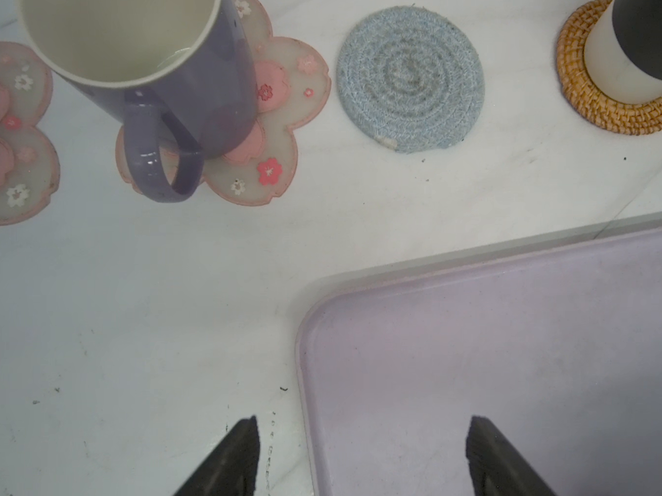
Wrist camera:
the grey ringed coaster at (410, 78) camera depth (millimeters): 237
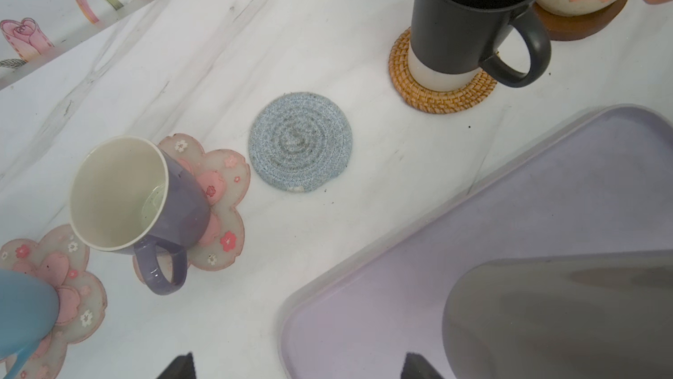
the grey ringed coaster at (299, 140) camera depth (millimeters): 313
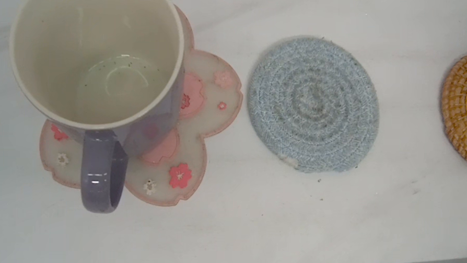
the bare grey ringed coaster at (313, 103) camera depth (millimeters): 280
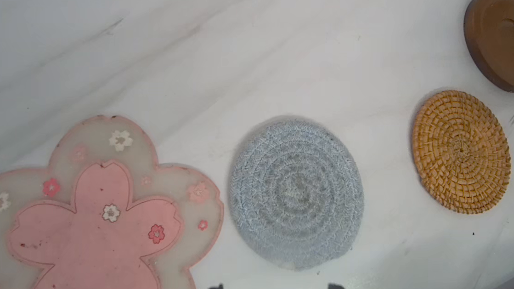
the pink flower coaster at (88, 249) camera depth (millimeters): 195
